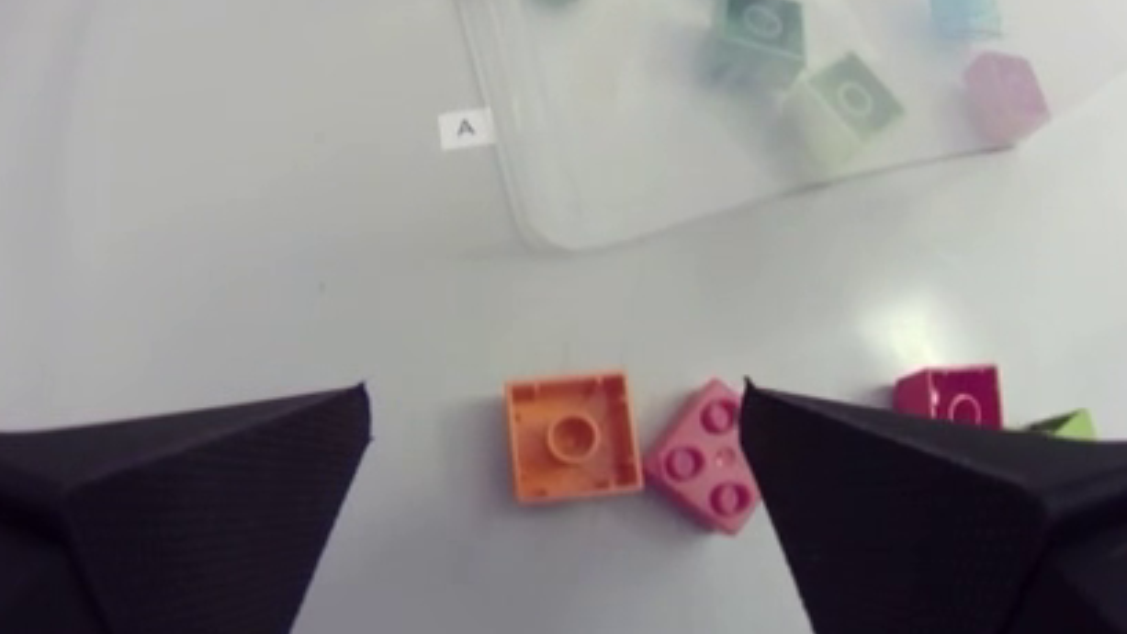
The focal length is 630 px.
**Question:** If the arm picks up the green duplo brick seen at (759, 20) and sets it down on the orange duplo brick seen at (569, 414), is its sideways motion in the image leftward?
Options: no | yes
**Answer:** yes

**Question:** If a robot asked for the leftmost of the green duplo brick seen at (759, 20) and the orange duplo brick seen at (569, 414) picked the green duplo brick seen at (759, 20), did it make a mistake?
Options: yes | no
**Answer:** yes

**Question:** Would a line sliding down from the top of the photo reach the green duplo brick seen at (759, 20) before the orange duplo brick seen at (569, 414)?
Options: no | yes
**Answer:** yes

